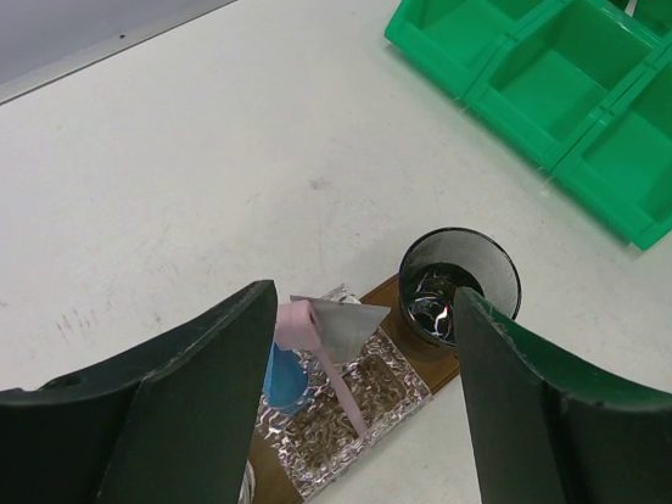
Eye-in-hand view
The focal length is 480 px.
Relative to the end effector, the dark cup at (452, 258) falls on the right.
In camera coordinates, the dark cup at (452, 258) has a depth of 35.8 cm.
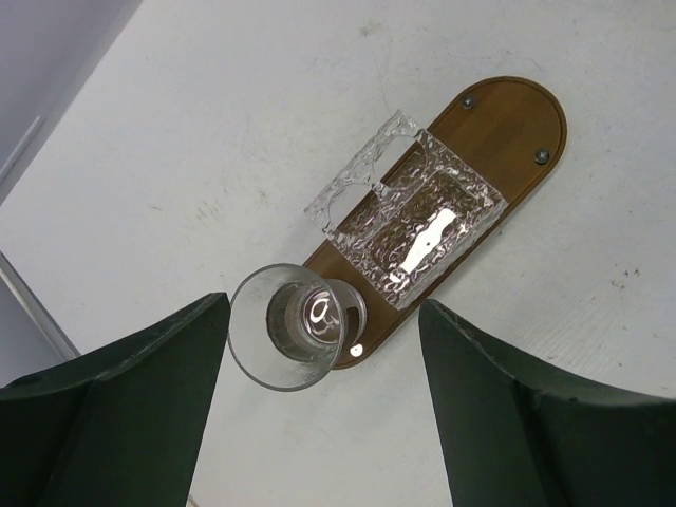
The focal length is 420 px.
Relative to the end effector, the brown oval tray at (512, 118) falls on the right.
In camera coordinates, the brown oval tray at (512, 118) has a depth of 34.1 cm.
